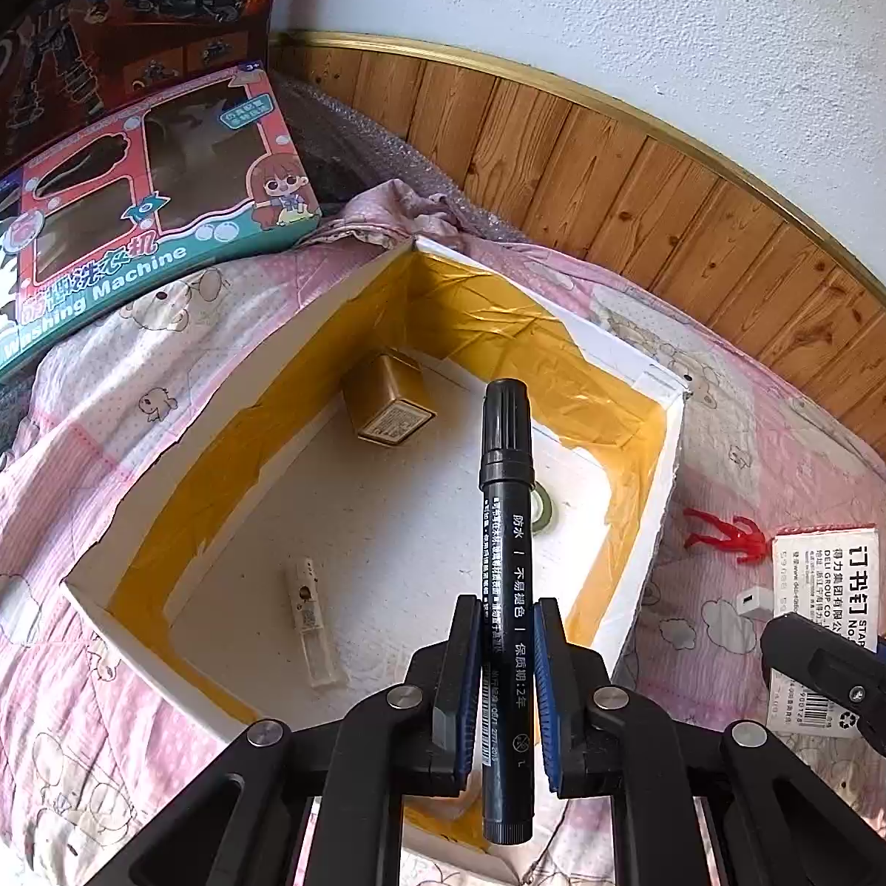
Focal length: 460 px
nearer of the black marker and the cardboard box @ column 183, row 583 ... The black marker.
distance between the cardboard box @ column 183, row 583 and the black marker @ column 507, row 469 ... 23 centimetres.
